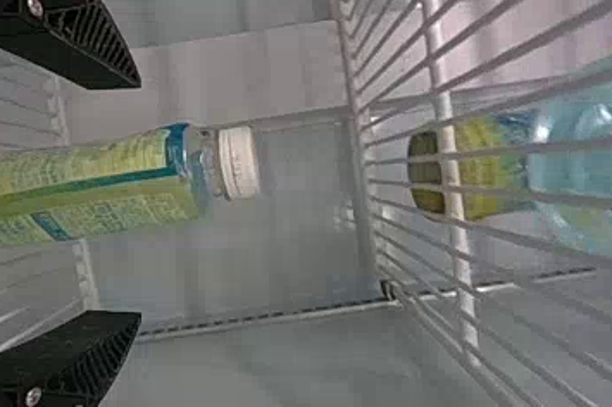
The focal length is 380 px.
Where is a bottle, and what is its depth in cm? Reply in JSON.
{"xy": [56, 195], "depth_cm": 19.1}
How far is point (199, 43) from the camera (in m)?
0.36
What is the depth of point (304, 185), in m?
0.38
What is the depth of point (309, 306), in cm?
35.7
